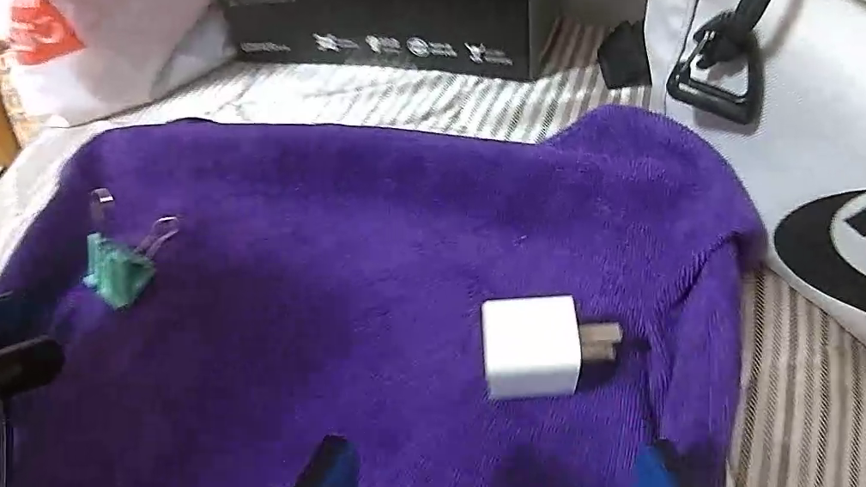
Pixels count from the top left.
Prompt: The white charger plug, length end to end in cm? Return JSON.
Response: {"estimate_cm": 4.4}

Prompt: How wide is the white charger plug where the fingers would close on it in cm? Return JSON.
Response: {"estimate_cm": 3.1}

